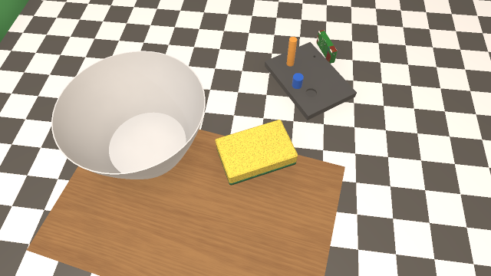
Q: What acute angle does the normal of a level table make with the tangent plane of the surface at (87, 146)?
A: 24 deg.
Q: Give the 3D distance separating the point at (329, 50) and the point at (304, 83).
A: 78 mm.
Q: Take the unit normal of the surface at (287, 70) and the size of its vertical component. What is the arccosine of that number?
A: 1 deg.
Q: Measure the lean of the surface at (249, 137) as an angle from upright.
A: 90 deg.
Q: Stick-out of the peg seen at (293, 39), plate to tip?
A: 55 mm.
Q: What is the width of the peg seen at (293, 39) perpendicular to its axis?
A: 13 mm.
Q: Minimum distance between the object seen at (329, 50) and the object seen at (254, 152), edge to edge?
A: 164 mm.
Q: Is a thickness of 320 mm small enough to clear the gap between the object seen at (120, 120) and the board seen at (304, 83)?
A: No.
